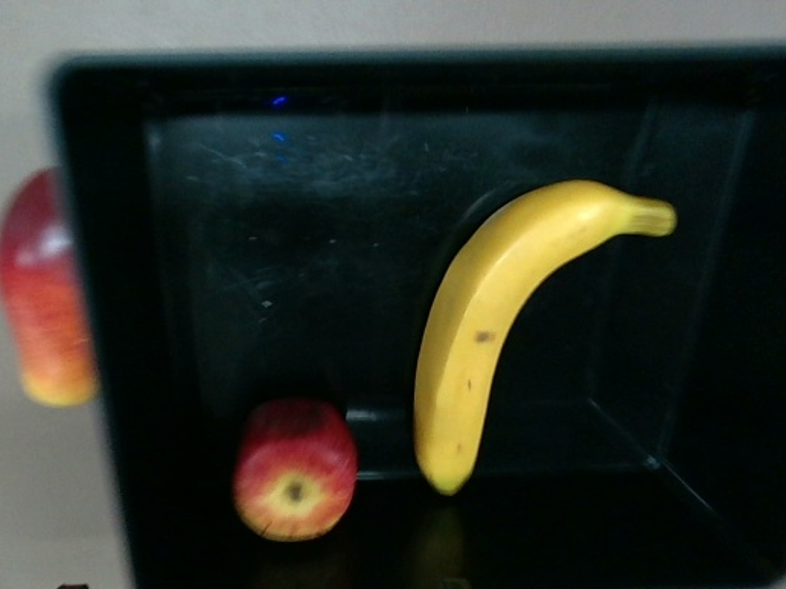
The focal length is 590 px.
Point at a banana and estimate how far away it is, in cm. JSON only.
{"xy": [556, 221], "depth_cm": 27.3}
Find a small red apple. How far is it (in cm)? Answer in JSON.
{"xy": [296, 460], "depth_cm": 29.3}
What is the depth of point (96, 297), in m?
0.229
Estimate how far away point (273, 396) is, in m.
0.346
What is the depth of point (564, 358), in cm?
33.9
